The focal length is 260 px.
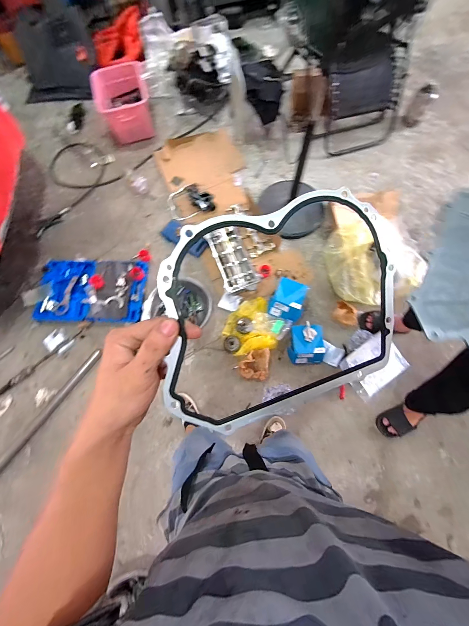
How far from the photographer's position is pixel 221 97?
209.4 cm

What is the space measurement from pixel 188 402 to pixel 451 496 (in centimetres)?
139.4

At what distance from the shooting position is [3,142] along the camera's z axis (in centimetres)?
161.8

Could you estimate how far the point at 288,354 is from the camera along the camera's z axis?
1.506m

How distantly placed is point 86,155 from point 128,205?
0.681m

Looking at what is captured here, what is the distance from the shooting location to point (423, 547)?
1.048 ft

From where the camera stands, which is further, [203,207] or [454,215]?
[203,207]

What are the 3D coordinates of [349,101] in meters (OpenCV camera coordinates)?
(0.795, -1.468, 1.816)

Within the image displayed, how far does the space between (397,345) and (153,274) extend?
1561mm

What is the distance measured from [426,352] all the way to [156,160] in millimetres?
2245

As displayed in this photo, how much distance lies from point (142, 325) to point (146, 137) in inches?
100.81

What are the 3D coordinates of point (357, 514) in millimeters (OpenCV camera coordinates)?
(170, 279, 363)

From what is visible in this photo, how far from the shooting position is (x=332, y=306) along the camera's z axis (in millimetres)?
1655

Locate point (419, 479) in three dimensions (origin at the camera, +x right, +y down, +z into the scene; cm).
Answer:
(94.7, 85.3, 134.1)

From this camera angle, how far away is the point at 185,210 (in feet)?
6.150

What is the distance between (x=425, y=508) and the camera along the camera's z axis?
131.0 centimetres

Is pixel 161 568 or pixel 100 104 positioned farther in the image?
pixel 100 104

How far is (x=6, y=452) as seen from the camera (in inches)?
55.14

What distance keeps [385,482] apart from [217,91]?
9.472 feet

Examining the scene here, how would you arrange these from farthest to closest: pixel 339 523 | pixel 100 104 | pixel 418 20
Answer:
pixel 100 104 > pixel 418 20 > pixel 339 523

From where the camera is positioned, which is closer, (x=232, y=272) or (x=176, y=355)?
(x=176, y=355)

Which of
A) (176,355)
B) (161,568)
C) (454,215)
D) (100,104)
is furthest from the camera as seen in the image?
(100,104)

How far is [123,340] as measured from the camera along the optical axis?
23.5 centimetres
